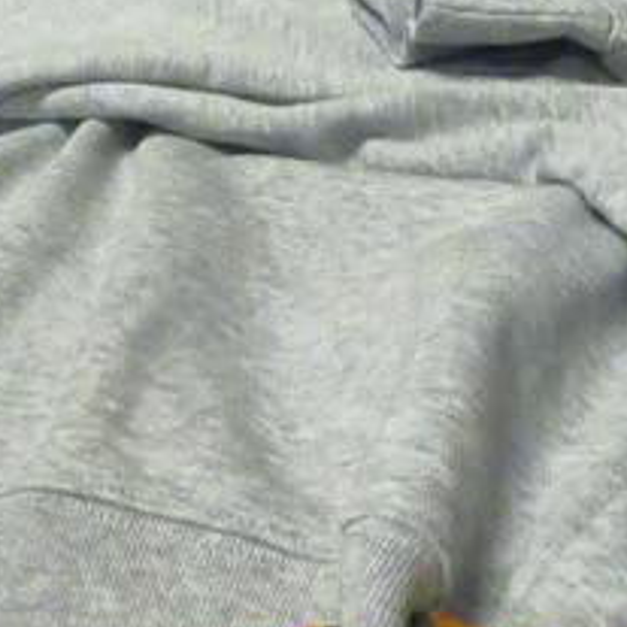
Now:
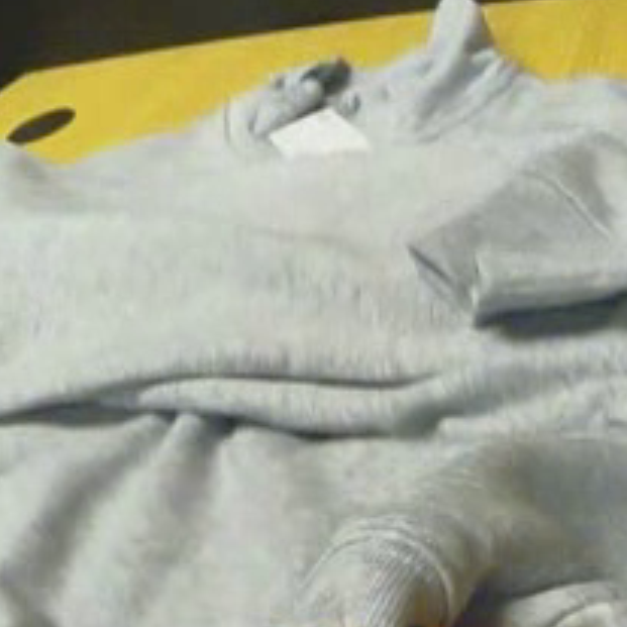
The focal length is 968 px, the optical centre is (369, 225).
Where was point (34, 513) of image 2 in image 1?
out of view
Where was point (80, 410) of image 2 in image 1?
out of view
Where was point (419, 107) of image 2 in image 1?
out of view
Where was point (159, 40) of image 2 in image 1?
out of view
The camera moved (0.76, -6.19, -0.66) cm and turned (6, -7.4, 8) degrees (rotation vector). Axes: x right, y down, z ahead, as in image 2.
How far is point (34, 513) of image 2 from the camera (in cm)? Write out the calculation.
Match in image 1: out of view, so can't triangulate
Depth by eye ≈ 27.7 cm
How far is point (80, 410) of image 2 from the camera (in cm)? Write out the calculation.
Match in image 1: out of view, so can't triangulate
Depth by eye ≈ 32.0 cm
